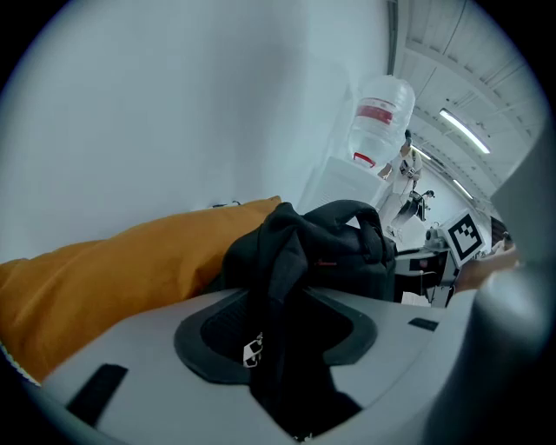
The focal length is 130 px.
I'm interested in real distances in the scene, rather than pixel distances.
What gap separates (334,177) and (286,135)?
34.3cm

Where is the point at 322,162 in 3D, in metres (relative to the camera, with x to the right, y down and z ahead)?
(0.289, -0.366, 0.731)

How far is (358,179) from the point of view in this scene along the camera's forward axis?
1.668 ft

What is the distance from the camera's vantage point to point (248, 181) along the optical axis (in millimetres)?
364

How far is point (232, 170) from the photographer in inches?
11.74

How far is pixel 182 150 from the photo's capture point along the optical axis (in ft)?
0.601

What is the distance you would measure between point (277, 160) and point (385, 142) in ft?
1.618

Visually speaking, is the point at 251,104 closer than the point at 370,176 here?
Yes

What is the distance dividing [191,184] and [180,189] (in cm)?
2.4

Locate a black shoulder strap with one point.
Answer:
(282, 340)

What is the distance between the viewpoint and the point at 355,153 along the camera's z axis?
0.515 m

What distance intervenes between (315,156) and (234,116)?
1.691 ft

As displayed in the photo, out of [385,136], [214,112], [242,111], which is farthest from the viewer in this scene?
[385,136]

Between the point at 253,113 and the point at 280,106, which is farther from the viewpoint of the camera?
the point at 280,106

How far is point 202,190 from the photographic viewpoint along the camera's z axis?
10.45 inches

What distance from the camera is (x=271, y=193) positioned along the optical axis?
1.640ft

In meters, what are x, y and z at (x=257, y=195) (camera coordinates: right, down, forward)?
(-0.059, -0.093, 0.438)

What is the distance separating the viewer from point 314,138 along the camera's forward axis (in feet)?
1.674
